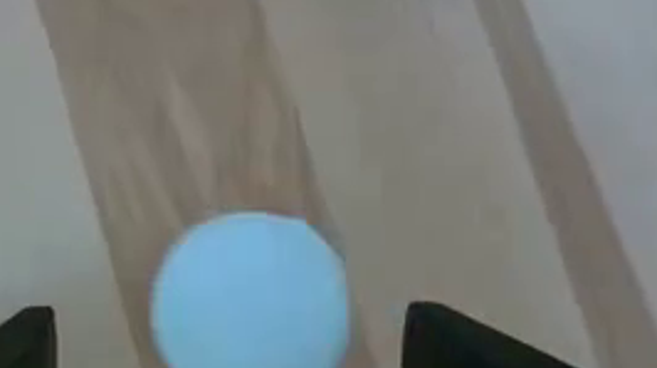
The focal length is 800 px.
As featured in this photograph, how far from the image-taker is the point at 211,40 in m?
0.169

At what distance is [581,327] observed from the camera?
17.7 cm

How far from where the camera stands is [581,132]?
181 millimetres

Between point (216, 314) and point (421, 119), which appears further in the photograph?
point (421, 119)

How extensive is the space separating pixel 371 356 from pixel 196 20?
0.079 m

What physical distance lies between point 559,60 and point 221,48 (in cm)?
7.1

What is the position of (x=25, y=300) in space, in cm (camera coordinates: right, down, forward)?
(-6.2, 2.4, 15.6)

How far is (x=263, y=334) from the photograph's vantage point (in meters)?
0.104

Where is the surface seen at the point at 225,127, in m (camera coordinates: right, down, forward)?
(-0.022, -0.012, 0.167)

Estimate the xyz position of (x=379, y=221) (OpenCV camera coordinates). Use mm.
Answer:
(10, 8, 171)

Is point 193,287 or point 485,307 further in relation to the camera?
point 485,307

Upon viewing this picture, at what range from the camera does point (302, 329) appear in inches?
4.12

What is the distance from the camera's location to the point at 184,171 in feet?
0.541

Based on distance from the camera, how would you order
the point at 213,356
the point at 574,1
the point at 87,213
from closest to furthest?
the point at 213,356 → the point at 87,213 → the point at 574,1

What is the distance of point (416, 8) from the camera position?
0.178 metres

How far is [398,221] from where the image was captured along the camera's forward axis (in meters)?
0.172

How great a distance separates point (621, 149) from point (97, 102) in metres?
0.110

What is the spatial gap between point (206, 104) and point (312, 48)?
0.025 metres

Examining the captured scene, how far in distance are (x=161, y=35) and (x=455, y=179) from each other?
2.69 inches

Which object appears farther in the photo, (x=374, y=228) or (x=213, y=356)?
(x=374, y=228)

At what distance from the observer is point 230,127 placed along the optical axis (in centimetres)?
16.8

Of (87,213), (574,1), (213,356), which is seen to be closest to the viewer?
(213,356)
